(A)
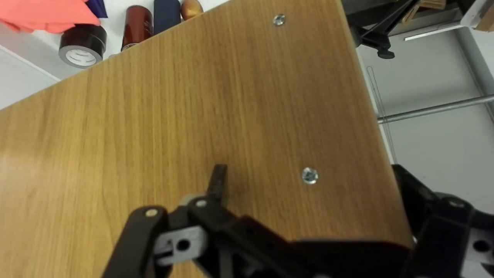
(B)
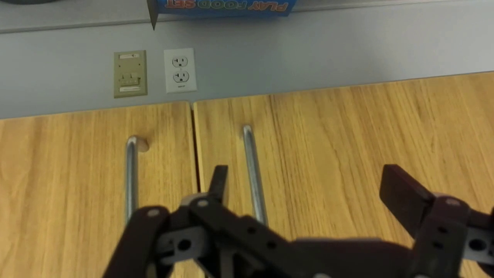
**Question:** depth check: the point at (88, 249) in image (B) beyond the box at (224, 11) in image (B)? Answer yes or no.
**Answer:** no

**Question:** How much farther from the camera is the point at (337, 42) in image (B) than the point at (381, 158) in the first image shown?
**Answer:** 567 mm

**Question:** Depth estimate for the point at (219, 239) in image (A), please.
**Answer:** 94 mm

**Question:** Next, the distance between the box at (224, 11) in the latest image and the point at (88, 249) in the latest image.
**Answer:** 543 mm

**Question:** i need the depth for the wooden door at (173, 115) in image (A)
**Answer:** 186 mm

